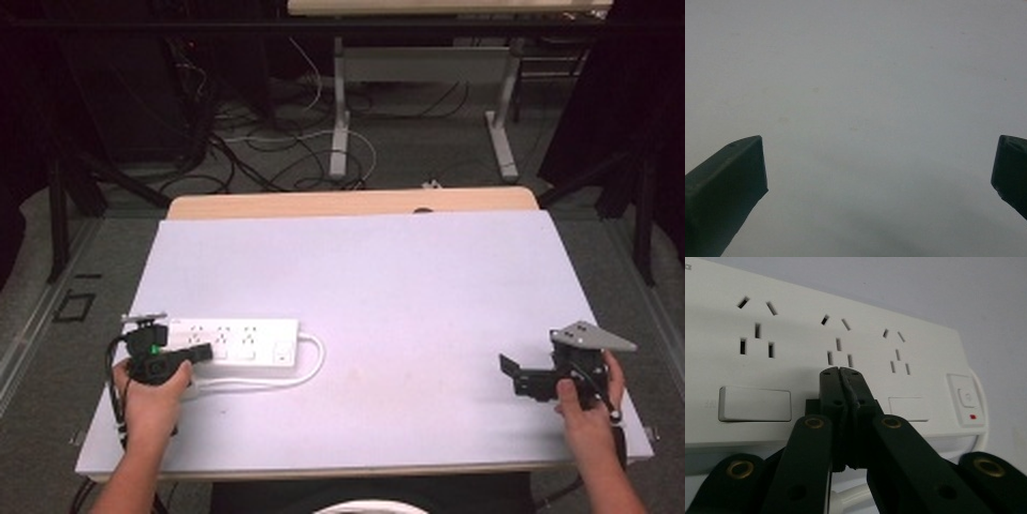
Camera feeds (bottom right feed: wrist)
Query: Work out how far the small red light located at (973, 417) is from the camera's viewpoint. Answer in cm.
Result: 16.1 cm, roughly.
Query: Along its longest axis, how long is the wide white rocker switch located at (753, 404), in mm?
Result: I'd guess 29 mm.
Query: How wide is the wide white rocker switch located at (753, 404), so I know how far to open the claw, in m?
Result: About 0.014 m.
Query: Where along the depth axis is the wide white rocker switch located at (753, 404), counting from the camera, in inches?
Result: Close to 3.9 in.
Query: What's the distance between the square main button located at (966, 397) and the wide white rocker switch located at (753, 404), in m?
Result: ~0.147 m
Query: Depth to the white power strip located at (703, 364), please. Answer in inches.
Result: Estimated at 3.7 in.
